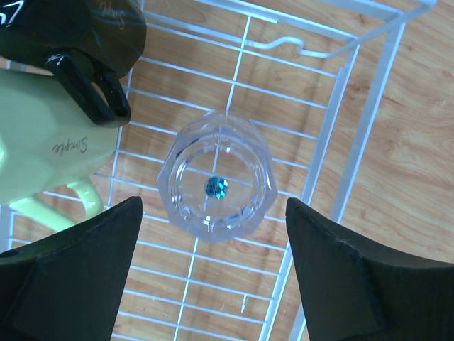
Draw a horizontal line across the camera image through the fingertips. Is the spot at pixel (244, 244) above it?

No.

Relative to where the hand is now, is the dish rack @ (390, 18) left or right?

Right.

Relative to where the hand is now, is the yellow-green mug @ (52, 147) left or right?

Left.

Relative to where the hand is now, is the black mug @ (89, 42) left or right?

Left.

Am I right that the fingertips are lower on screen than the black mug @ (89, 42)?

Yes.

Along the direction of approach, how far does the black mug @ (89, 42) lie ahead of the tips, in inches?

2.8 inches.

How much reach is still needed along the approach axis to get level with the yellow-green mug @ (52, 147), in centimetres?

2.5 centimetres.

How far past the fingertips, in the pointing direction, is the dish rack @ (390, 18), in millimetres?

90 millimetres.

